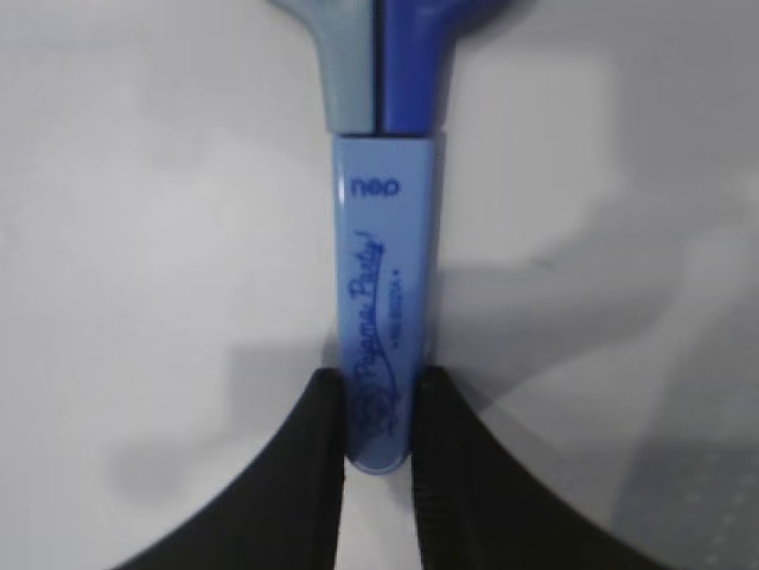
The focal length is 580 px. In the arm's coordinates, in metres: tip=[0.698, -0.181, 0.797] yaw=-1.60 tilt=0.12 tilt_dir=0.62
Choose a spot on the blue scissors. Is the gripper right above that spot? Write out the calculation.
Blue scissors: at (383, 48)
Spot straight below the gripper: (376, 385)
Error right in the picture ≈ 0.001 m
Error up in the picture ≈ 0.066 m
Picture right, in the arm's axes = (cos(yaw), sin(yaw)) = (cos(-1.60), sin(-1.60)) = (-0.029, -1.000)
Picture up, in the arm's axes = (-sin(yaw), cos(yaw)) = (1.000, -0.029)
Move = error right × picture right + error up × picture up = 0.001 × (-0.029, -1.000) + 0.066 × (1.000, -0.029) = (0.066, -0.003) m
New position = tip + move = (0.698, -0.181) + (0.066, -0.003) = (0.764, -0.184) m
Length of the move = √(0.066² + (-0.003)²) = 0.066 m
Lined up (within 0.02 m)? 0.066 ≥ 0.02, so no
